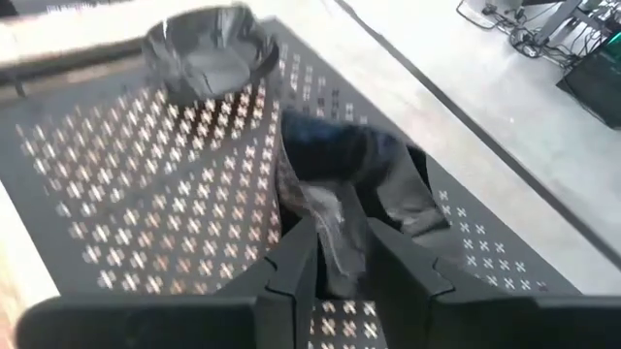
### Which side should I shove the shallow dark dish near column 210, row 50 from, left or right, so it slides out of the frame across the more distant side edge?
Left

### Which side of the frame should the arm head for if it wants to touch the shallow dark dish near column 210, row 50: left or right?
Left

